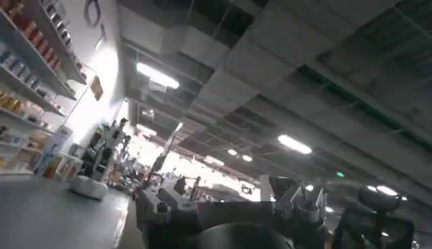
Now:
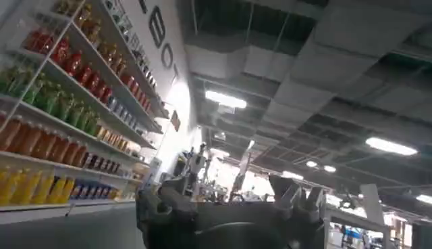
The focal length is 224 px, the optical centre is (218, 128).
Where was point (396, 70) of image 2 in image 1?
[309, 81]
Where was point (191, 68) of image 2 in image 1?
[123, 33]
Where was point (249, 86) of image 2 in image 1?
[183, 67]
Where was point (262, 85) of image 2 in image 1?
[196, 69]
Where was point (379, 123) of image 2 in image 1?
[290, 124]
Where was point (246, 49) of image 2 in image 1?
[186, 28]
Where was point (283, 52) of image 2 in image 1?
[221, 41]
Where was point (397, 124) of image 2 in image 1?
[303, 127]
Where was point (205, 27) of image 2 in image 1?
out of view
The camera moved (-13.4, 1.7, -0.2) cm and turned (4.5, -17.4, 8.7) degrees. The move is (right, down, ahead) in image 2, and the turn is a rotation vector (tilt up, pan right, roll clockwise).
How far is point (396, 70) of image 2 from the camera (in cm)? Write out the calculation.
Same point in image 1: (309, 81)
Lens distortion: small
With the camera's turn undone = (309, 81) rotated by (-4.5, 17.4, -8.7) degrees = (391, 71)
Shift in x = 391 - 396 = -5 px, too small to triangulate
Depth by eye ≈ 414.7 cm
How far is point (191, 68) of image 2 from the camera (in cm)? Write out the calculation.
Same point in image 1: (123, 33)
Lens distortion: small
With the camera's turn undone = (123, 33) rotated by (-4.5, 17.4, -8.7) degrees = (187, 69)
Shift in x = 187 - 191 = -4 px, too small to triangulate
Depth by eye ≈ 633.4 cm
